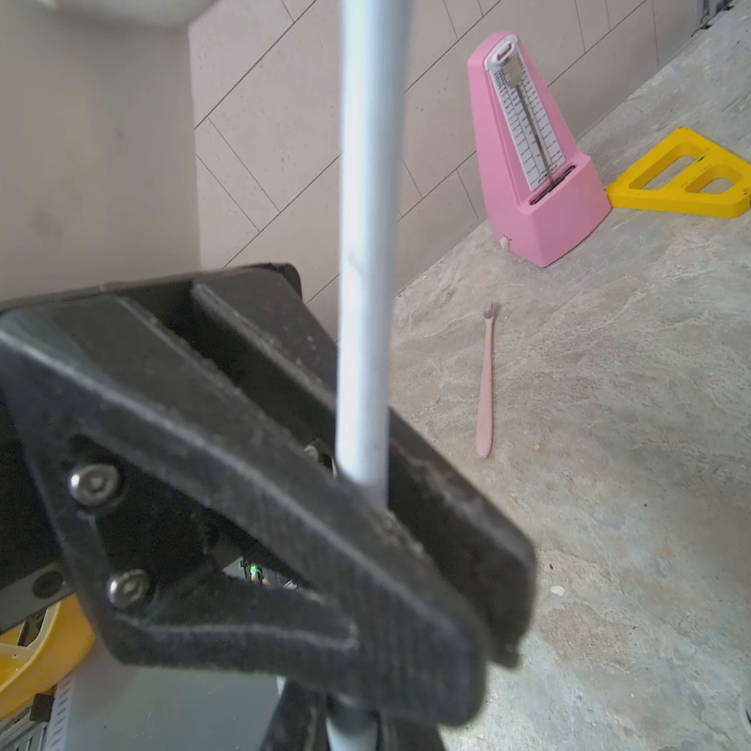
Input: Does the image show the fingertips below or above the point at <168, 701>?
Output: In the image, the fingertips are above the point at <168, 701>.
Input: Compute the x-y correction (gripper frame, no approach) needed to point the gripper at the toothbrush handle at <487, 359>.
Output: It's 150 millimetres to the right and 88 millimetres down.
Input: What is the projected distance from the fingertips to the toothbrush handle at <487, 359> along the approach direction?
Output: 374 millimetres forward.
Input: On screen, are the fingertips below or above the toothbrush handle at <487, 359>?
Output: The fingertips appear below the toothbrush handle at <487, 359> in the image.
